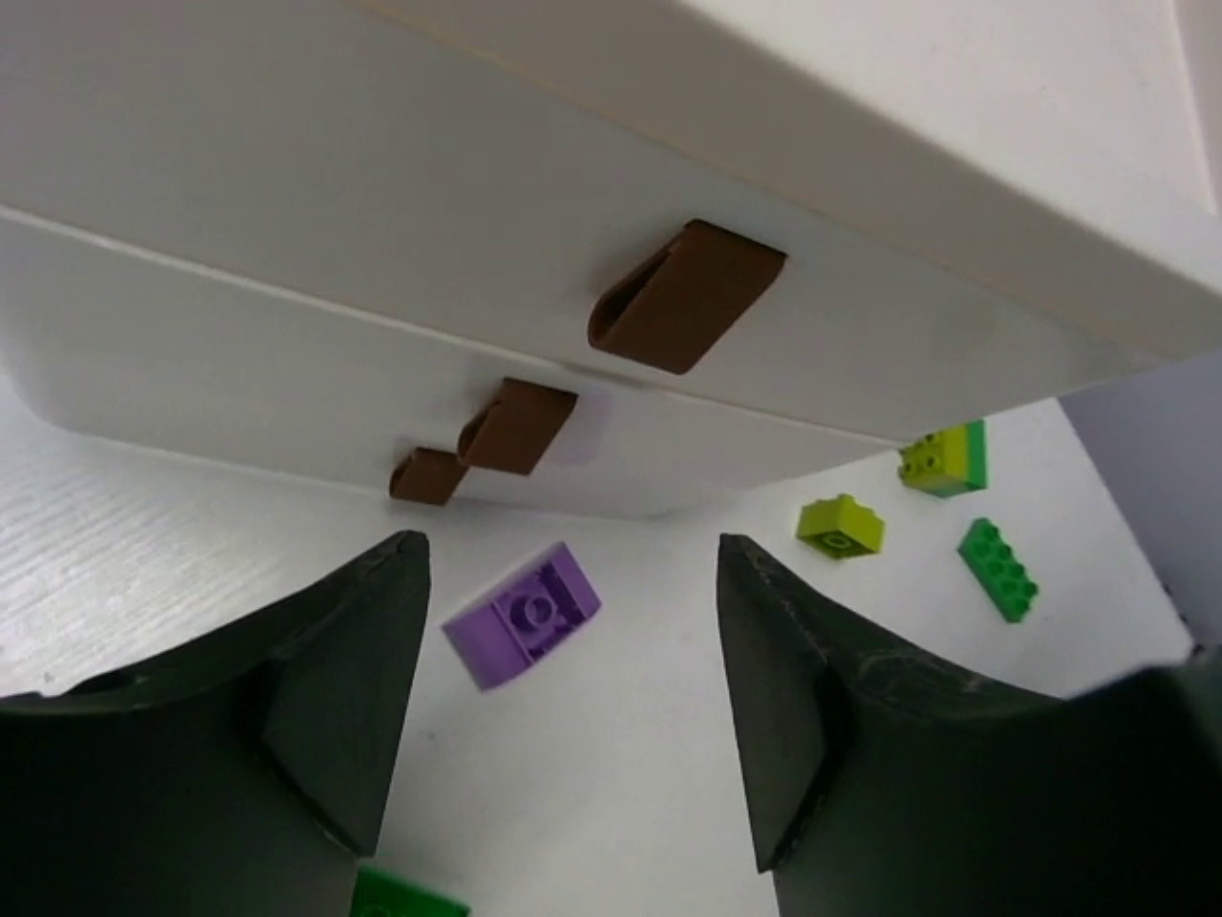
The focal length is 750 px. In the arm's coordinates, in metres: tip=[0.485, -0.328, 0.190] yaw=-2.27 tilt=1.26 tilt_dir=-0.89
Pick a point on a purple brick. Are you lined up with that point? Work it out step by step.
Purple brick: pixel (527, 616)
Where the gripper would land if lowered straight down: (368, 629)
Gap right in the picture ≈ 0.057 m
Gap up in the picture ≈ 0.006 m
Picture right, in the arm's axes = (cos(yaw), sin(yaw)) = (cos(-2.27), sin(-2.27)) = (-0.644, -0.765)
Picture up, in the arm's axes = (-sin(yaw), cos(yaw)) = (0.765, -0.644)
Move = gap right · picture right + gap up · picture up = 0.057 · (-0.644, -0.765) + 0.006 · (0.765, -0.644) = (-0.032, -0.047) m
New position = tip + move = (0.485, -0.328) + (-0.032, -0.047) = (0.453, -0.375) m
Length of the move = √((-0.032)² + (-0.047)²) = 0.057 m
Lined up (within 0.02 m)? 0.057 ≥ 0.02, so no
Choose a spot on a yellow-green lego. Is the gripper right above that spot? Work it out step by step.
Yellow-green lego: pixel (837, 526)
Where the gripper would land if lowered straight down: (368, 629)
Gap right in the picture ≈ 0.225 m
Gap up in the picture ≈ 0.062 m
Picture right, in the arm's axes = (cos(yaw), sin(yaw)) = (cos(-2.27), sin(-2.27)) = (-0.644, -0.765)
Picture up, in the arm's axes = (-sin(yaw), cos(yaw)) = (0.765, -0.644)
Move = gap right · picture right + gap up · picture up = 0.225 · (-0.644, -0.765) + 0.062 · (0.765, -0.644) = (-0.097, -0.212) m
New position = tip + move = (0.485, -0.328) + (-0.097, -0.212) = (0.388, -0.540) m
Length of the move = √((-0.097)² + (-0.212)²) = 0.233 m
Lined up (within 0.02 m)? 0.233 ≥ 0.02, so no
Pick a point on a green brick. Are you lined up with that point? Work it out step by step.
Green brick: pixel (990, 558)
Where the gripper would land if lowered straight down: (368, 629)
Gap right in the picture ≈ 0.380 m
Gap up in the picture ≈ 0.065 m
Picture right, in the arm's axes = (cos(yaw), sin(yaw)) = (cos(-2.27), sin(-2.27)) = (-0.644, -0.765)
Picture up, in the arm's axes = (-sin(yaw), cos(yaw)) = (0.765, -0.644)
Move = gap right · picture right + gap up · picture up = 0.380 · (-0.644, -0.765) + 0.065 · (0.765, -0.644) = (-0.195, -0.333) m
New position = tip + move = (0.485, -0.328) + (-0.195, -0.333) = (0.290, -0.661) m
Length of the move = √((-0.195)² + (-0.333)²) = 0.386 m
Lined up (within 0.02 m)? 0.386 ≥ 0.02, so no
